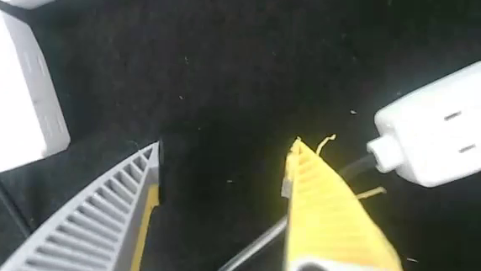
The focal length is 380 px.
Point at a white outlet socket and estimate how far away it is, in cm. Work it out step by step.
Pixel: (439, 135)
Endpoints: (416, 90), (457, 179)
Size in the image = sqrt((457 - 416)^2 + (179 - 90)^2) = 98 px
Physical size ≈ 3.3 cm
Distance from the camera = focal length * physical size / size in the image = 380 * 3.3 / 98 = 12.8 cm
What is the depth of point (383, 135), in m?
0.14
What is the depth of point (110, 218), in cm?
9.2
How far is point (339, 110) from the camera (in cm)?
14.6
